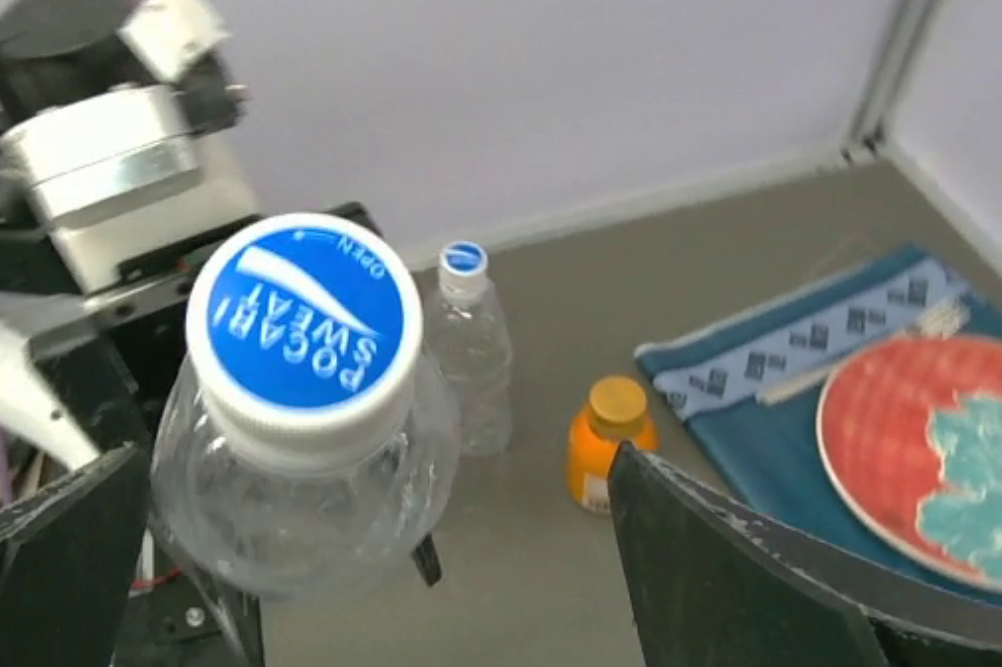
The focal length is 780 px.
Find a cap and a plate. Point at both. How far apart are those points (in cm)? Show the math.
Cap: pixel (305, 309), depth ≈ 10.7 cm
Plate: pixel (925, 418), depth ≈ 60.9 cm
Offset in the image plane ≈ 43.3 cm
Depth offset = 60.9 - 10.7 = 50.2 cm
Total distance = √(offset in the image plane² + depth offset²) = √(43.3² + 50.2²) = 66.3 cm
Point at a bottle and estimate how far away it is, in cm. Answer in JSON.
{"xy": [468, 335], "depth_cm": 54.2}
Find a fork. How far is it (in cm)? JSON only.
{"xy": [943, 319], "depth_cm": 66.8}
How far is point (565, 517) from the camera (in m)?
0.614
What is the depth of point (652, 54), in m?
0.747
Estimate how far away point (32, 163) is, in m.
0.190
